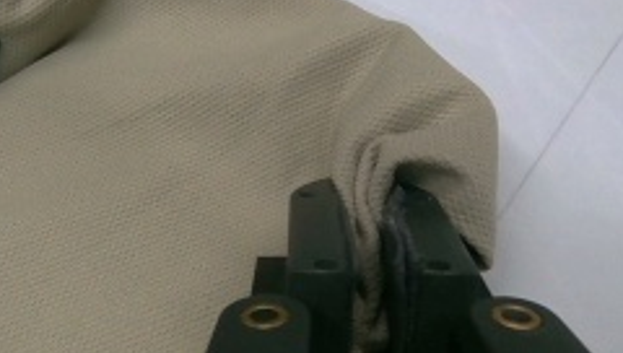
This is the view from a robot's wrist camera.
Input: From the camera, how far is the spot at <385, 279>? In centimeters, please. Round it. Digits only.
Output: 9
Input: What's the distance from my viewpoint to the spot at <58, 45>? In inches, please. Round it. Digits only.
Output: 6
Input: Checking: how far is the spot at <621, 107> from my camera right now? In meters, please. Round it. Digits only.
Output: 0.13
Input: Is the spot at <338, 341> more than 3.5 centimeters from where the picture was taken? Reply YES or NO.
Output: YES.
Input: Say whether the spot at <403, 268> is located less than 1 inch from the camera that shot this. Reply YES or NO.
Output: NO.
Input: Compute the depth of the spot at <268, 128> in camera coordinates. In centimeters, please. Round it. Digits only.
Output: 11
